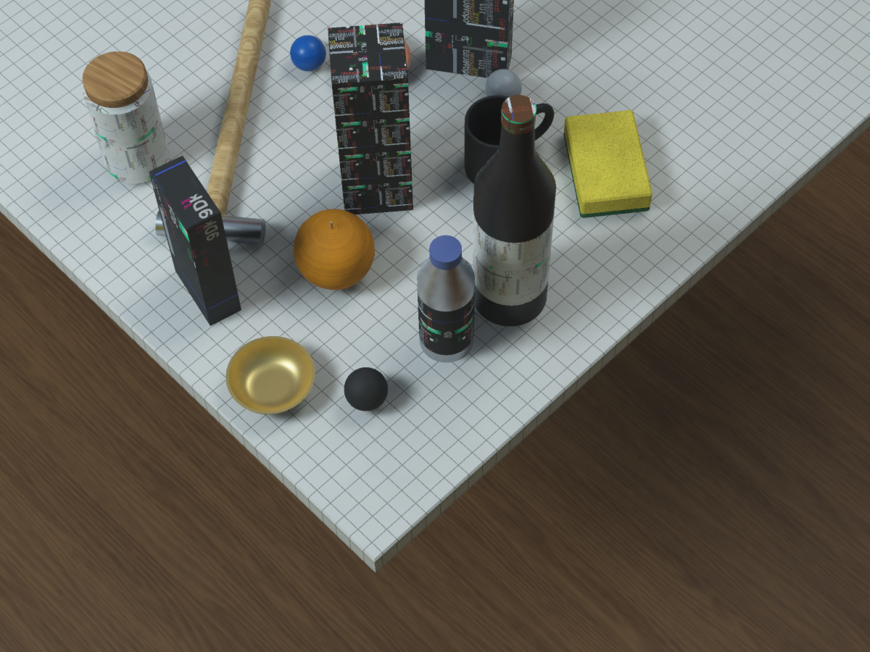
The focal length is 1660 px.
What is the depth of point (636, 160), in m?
1.736
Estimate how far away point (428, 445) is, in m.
1.600
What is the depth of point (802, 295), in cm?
253.8
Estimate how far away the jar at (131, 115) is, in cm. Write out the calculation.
Actual span: about 6.7 cm
Opposite edges: (93, 125), (158, 109)
Span in the image = sqrt((158 - 93)^2 + (125 - 109)^2) = 67 px
Distance = focal length * actual span / span in the image = 1660 * 6.7 / 67 = 166.0 cm
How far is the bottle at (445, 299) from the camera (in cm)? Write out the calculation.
Actual span: about 5.3 cm
Opposite edges: (417, 299), (474, 299)
Span in the image = 474 - 417 = 57 px
Distance = focal length * actual span / span in the image = 1660 * 5.3 / 57 = 154.4 cm
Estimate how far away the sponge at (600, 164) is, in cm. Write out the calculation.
Actual span: about 7.8 cm
Opposite edges: (571, 171), (643, 156)
Span in the image = sqrt((643 - 571)^2 + (171 - 156)^2) = 74 px
Distance = focal length * actual span / span in the image = 1660 * 7.8 / 74 = 175.0 cm
